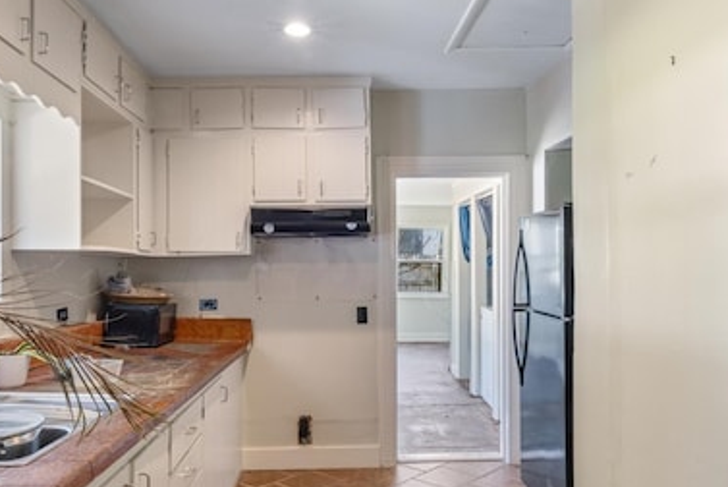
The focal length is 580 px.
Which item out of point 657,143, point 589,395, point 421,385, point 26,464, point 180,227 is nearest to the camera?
point 26,464

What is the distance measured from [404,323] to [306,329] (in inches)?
220

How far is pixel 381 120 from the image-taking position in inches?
154

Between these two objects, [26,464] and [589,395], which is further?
[589,395]

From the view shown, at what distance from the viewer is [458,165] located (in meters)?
3.93

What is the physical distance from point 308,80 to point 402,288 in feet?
19.7

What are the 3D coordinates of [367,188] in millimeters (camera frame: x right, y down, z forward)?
(19, -337, 3630)

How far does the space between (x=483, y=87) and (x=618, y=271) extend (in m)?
2.25

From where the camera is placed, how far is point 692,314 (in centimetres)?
157

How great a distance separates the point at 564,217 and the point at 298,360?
1.94 metres

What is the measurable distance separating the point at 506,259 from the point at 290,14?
89.1 inches

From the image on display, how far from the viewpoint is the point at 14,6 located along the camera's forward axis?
1931mm

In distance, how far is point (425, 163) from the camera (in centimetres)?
391

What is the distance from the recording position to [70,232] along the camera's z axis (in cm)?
254

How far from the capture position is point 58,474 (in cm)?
125

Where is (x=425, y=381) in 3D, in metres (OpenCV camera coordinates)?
(0.71, 1.60, 6.76)

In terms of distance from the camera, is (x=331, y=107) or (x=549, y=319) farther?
(x=331, y=107)

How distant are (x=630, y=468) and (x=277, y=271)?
2.47 metres

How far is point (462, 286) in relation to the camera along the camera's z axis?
696 cm

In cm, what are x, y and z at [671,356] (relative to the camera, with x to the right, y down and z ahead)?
(86, 32, 167)

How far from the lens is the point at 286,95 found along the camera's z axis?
365 cm

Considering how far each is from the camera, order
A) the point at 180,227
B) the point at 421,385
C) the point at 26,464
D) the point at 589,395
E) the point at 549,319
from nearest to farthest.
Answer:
the point at 26,464 → the point at 589,395 → the point at 549,319 → the point at 180,227 → the point at 421,385

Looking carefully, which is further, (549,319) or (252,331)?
(252,331)
